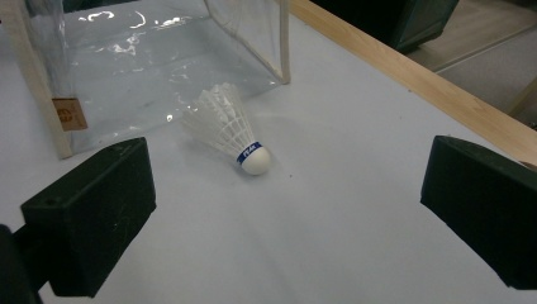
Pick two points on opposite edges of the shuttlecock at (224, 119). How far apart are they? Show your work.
True size ≈ 8.0 cm
Edge pixels: (199, 98), (270, 160)
Size in pixels = sqrt((270 - 199)^2 + (160 - 98)^2) = 94 px
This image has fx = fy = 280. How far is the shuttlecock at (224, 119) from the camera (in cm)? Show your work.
Distance = focal length * true size / size in pixels = 280 * 8.0 / 94 = 23.8 cm
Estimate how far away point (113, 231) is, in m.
0.068
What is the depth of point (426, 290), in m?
0.190
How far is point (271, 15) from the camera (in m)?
0.315
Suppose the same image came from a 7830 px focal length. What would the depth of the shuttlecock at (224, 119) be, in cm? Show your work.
Distance = focal length * true size / size in pixels = 7830 * 8.0 / 94 = 666.4 cm
